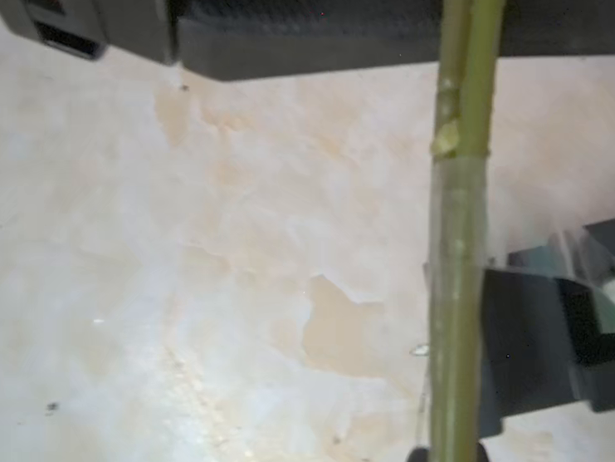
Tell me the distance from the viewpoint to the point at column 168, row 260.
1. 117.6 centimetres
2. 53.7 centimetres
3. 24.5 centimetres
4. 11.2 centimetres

3.

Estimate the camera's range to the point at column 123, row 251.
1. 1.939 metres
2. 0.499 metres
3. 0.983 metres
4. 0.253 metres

4.

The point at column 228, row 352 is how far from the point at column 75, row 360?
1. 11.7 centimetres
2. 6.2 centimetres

2.

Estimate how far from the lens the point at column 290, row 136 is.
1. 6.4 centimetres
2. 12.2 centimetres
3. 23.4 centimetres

3.

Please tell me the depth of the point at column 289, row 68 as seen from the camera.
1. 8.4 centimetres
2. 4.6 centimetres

1.

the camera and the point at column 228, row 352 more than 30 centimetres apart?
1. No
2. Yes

1.

